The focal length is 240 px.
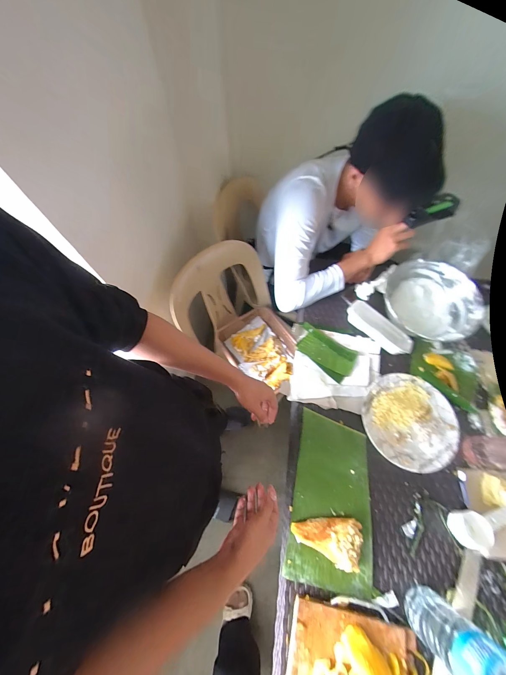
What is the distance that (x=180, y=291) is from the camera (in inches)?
30.80

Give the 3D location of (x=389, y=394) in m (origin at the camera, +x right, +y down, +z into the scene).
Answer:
(0.344, 0.142, 0.613)

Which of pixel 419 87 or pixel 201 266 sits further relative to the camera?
pixel 201 266

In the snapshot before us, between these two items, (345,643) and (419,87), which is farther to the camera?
(419,87)

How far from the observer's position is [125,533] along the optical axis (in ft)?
1.01

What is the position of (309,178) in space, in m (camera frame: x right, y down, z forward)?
(0.137, -0.383, 0.589)

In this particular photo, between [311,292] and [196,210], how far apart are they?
18.66 inches

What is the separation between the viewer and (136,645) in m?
0.27

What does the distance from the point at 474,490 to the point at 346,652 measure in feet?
1.33

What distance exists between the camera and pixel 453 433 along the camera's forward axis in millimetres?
573

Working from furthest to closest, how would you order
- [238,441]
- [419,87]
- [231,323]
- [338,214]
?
[238,441]
[231,323]
[338,214]
[419,87]

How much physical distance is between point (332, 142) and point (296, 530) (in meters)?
0.87

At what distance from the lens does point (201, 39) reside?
0.20 m

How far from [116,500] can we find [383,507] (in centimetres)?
53.8

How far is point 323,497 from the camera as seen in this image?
54.1cm

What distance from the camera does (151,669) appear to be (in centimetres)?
26.7

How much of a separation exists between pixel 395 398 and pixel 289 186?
59.4cm

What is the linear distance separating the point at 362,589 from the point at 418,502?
206mm

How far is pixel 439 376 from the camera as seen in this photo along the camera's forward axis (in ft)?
2.08

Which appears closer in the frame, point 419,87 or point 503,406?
point 419,87

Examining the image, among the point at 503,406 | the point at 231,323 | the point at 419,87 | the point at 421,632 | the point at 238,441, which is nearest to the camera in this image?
the point at 421,632

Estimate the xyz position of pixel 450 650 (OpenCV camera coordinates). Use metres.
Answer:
(0.302, 0.478, 0.373)

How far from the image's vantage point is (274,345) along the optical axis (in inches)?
39.04
